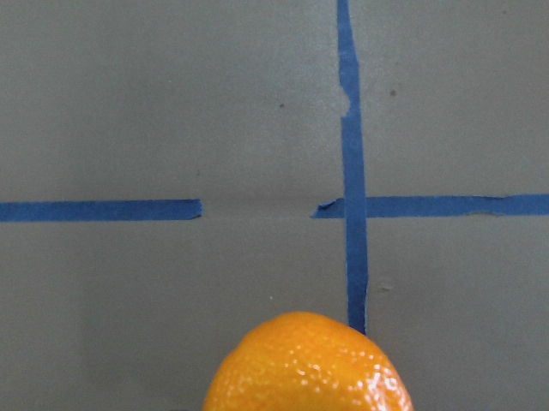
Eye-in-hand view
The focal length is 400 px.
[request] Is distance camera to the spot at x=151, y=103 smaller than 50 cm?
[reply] Yes
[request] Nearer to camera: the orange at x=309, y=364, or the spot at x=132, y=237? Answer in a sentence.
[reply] For the orange at x=309, y=364 versus the spot at x=132, y=237, closer to the camera is the orange at x=309, y=364.
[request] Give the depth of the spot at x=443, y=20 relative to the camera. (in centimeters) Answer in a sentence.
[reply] The range from the camera to the spot at x=443, y=20 is 20.3 cm.
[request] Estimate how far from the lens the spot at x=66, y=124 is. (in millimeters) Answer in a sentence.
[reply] The estimated depth of the spot at x=66, y=124 from the camera is 202 mm.
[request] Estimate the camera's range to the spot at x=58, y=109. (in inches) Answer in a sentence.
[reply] Along the camera's viewing axis, the spot at x=58, y=109 is 8.0 in out.
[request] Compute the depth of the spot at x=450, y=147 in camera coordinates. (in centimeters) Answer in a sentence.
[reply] The spot at x=450, y=147 has a depth from the camera of 19.0 cm.
